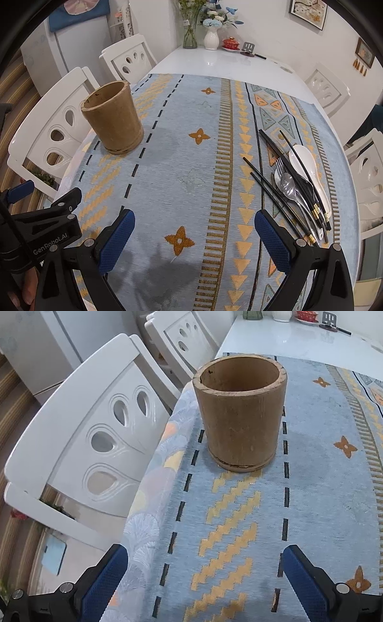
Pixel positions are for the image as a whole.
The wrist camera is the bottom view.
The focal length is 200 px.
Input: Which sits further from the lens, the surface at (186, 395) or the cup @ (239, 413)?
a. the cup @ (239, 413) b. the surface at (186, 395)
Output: b.
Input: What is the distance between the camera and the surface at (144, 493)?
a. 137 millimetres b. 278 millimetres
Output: b.
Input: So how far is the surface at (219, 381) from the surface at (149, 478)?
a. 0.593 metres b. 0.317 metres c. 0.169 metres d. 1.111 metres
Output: c.
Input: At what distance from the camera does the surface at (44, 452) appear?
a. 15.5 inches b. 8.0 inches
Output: b.
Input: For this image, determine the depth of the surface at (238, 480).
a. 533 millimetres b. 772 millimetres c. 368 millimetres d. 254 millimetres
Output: d.
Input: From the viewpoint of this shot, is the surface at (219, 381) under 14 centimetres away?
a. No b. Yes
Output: a.
